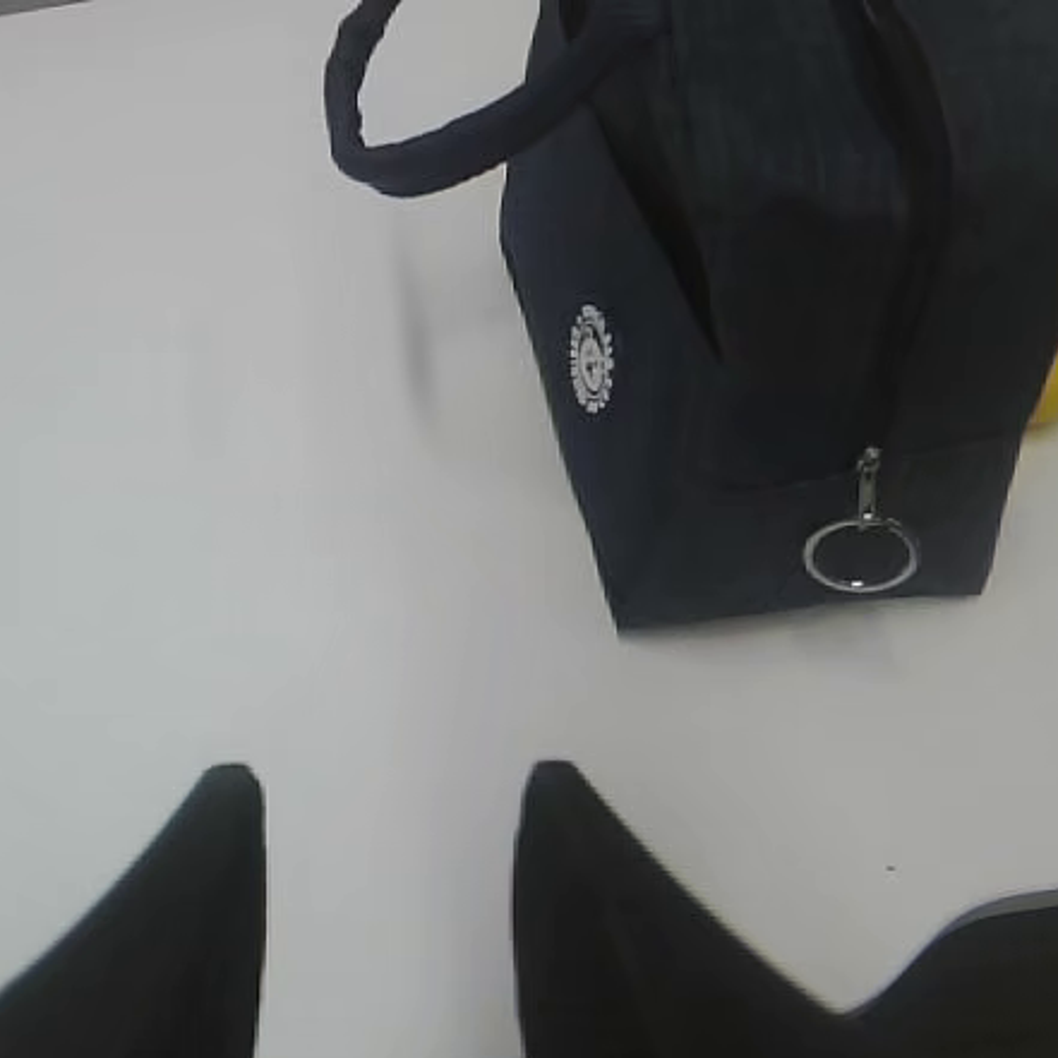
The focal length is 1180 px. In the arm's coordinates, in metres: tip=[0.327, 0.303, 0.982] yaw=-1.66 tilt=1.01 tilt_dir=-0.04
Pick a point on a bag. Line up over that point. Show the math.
Bag: at (749, 315)
Where the gripper would land: below the image
Error right in the image ≈ 0.085 m
Error up in the image ≈ 0.177 m
Image right, in the arm's axes = (cos(yaw), sin(yaw)) = (cos(-1.66), sin(-1.66)) = (-0.089, -0.996)
Image up, in the arm's axes = (-sin(yaw), cos(yaw)) = (0.996, -0.089)
Move = error right × image right + error up × image up = 0.085 × (-0.089, -0.996) + 0.177 × (0.996, -0.089) = (0.169, -0.100) m
Goal = tip + move = (0.327, 0.303) + (0.169, -0.100) = (0.496, 0.203) m
Length of the move = √(0.169² + (-0.100)²) = 0.196 m
Lined up before moving (within 0.02 m)? 0.196 ≥ 0.02, so no
